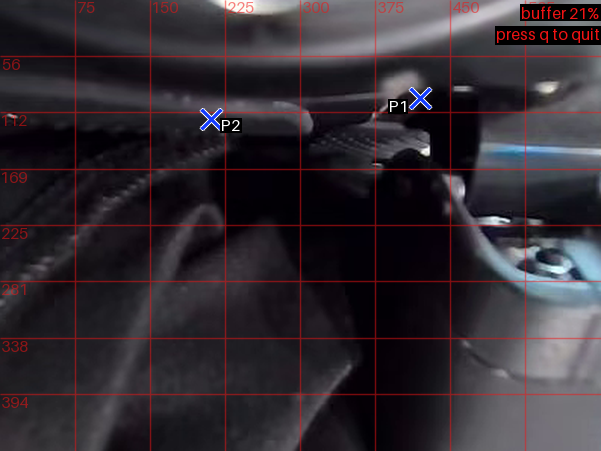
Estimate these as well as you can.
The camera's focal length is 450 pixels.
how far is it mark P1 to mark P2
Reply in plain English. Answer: Roughly 3.3 centimetres in a straight line.
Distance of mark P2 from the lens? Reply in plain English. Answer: 6.2 centimetres or so.
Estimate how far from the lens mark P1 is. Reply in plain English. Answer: Roughly 7.2 centimetres.
